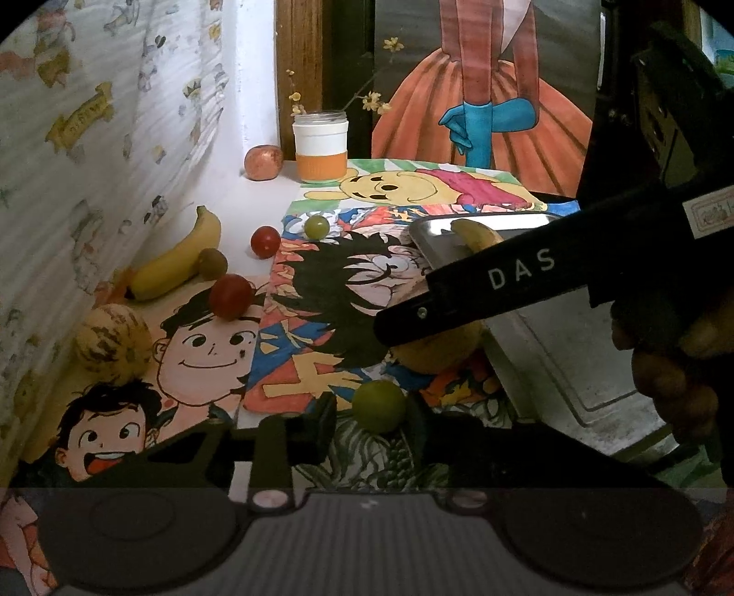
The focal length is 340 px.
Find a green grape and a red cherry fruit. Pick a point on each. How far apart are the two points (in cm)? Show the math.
Green grape: pixel (317, 226), depth ≈ 31.6 cm
Red cherry fruit: pixel (233, 295), depth ≈ 21.6 cm
Difference in the image plane ≈ 8.3 cm
Depth difference = 31.6 − 21.6 = 10.0 cm
Distance = √(difference in the image plane² + depth difference²) = √(8.3² + 10.0²) = 13.0 cm
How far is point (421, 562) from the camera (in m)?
0.043
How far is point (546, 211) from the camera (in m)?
0.365
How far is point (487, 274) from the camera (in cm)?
10.0
